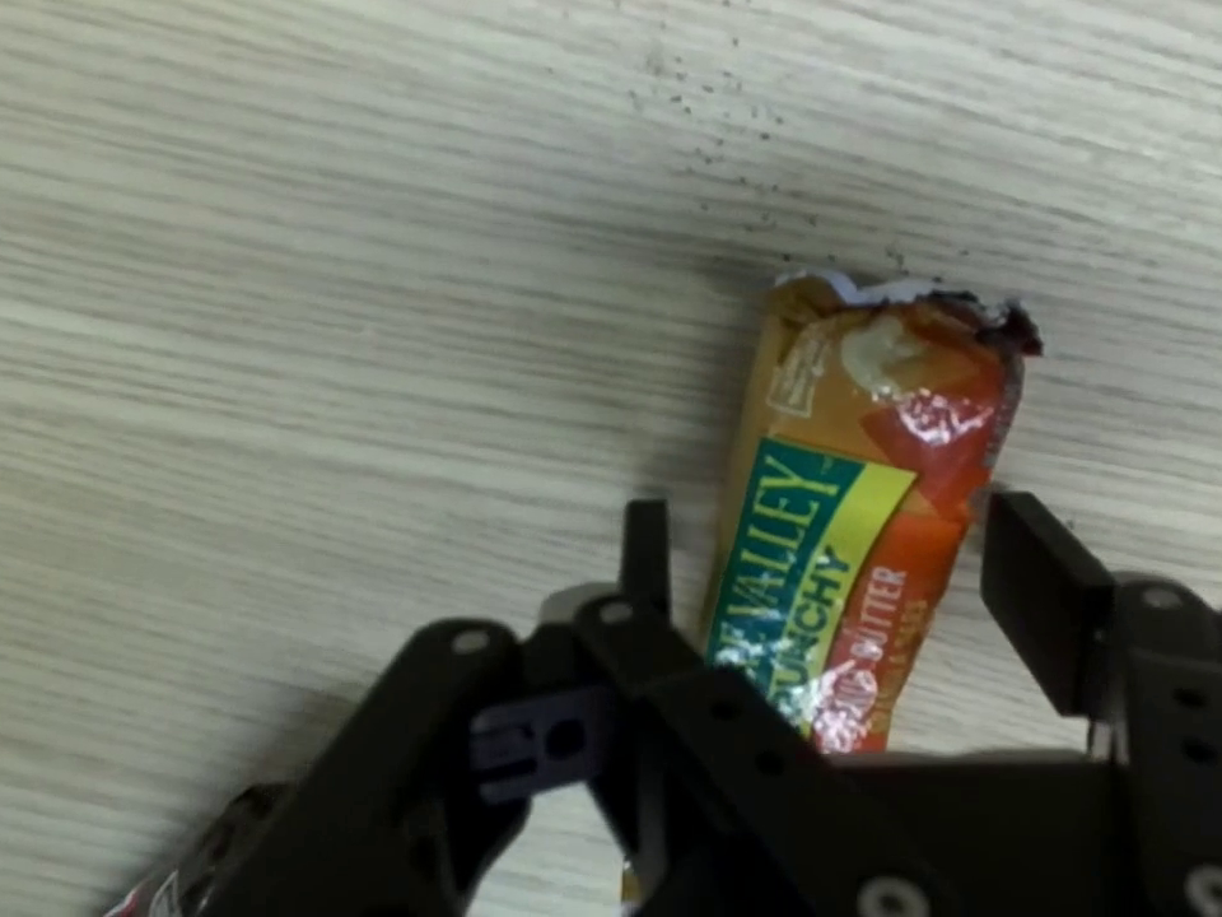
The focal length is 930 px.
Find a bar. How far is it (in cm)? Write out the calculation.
Pixel: (852, 516)
Edges: (731, 455), (960, 543)
Size in the image = √((960 − 731)² + (543 − 455)²) = 245 px
Real size ≈ 3.9 cm
Depth = focal length × real size ÷ size in the image = 930 × 3.9 ÷ 245 = 14.8 cm
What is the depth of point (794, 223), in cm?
16.1
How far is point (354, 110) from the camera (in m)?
0.159
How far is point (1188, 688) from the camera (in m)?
0.096
